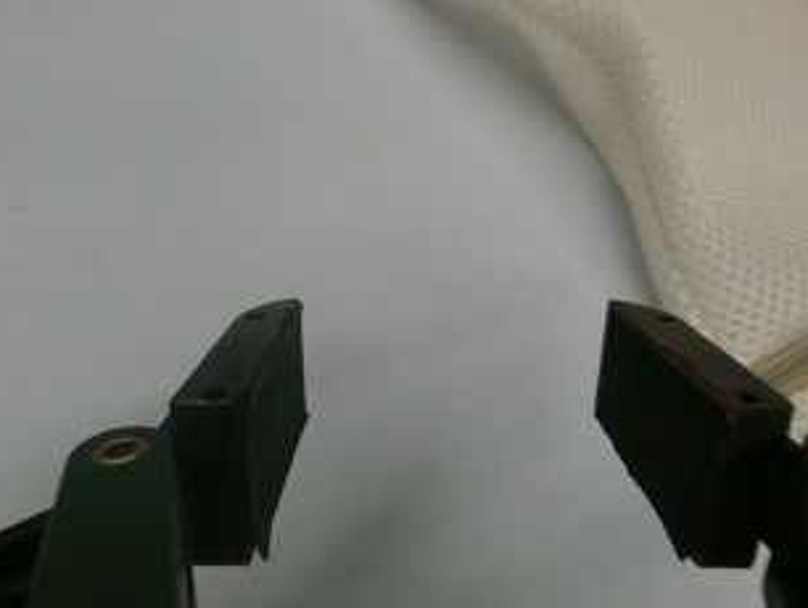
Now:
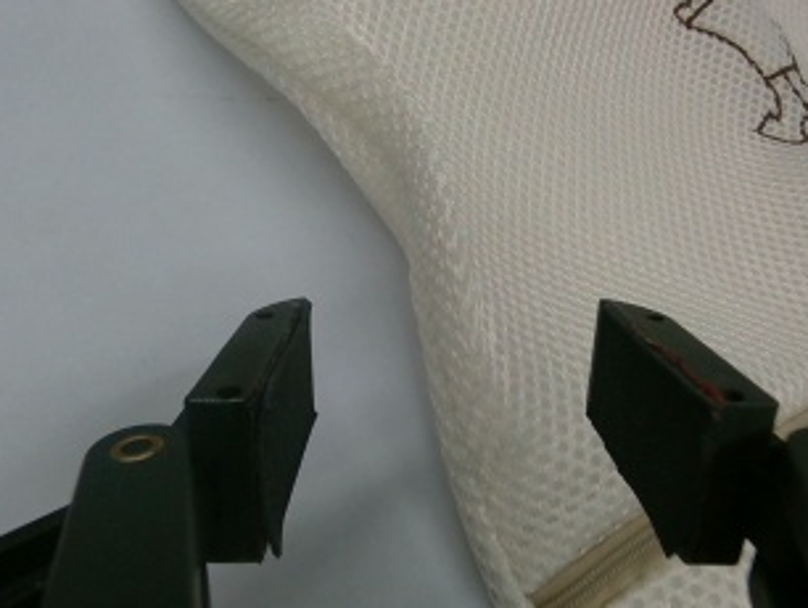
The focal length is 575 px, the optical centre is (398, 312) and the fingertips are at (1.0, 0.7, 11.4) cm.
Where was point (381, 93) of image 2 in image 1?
[599, 3]
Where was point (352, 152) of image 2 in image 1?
[566, 61]
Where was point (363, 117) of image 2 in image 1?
[579, 27]
